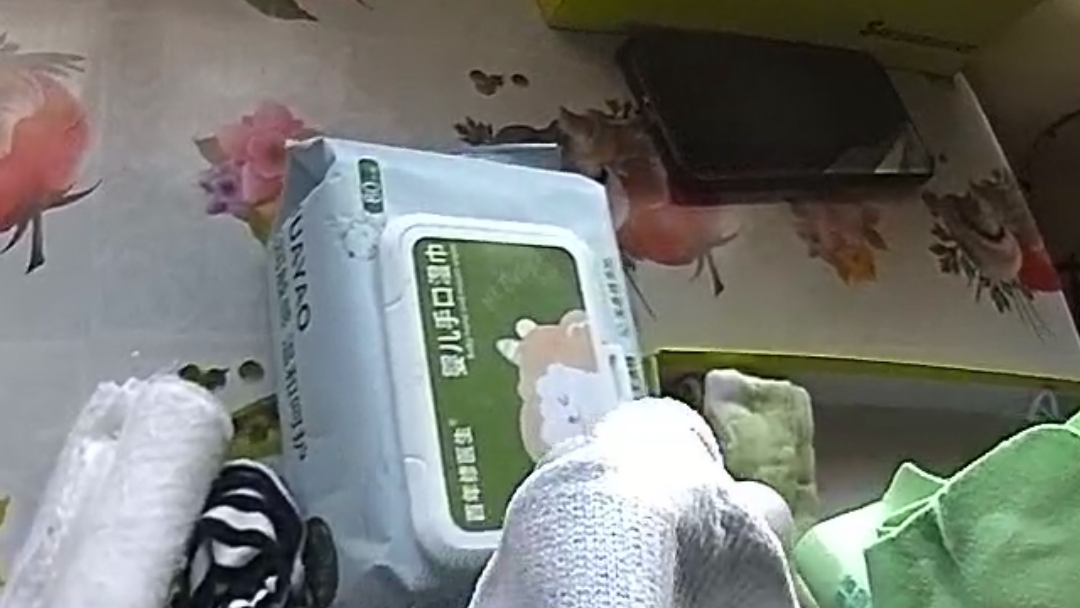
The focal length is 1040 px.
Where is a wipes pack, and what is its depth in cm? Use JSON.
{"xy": [456, 331], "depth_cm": 26.2}
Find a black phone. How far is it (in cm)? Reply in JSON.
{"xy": [756, 119], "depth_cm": 44.2}
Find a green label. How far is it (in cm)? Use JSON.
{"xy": [522, 385], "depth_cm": 26.4}
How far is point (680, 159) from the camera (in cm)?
41.1
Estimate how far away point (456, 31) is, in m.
0.39
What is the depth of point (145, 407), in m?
0.25
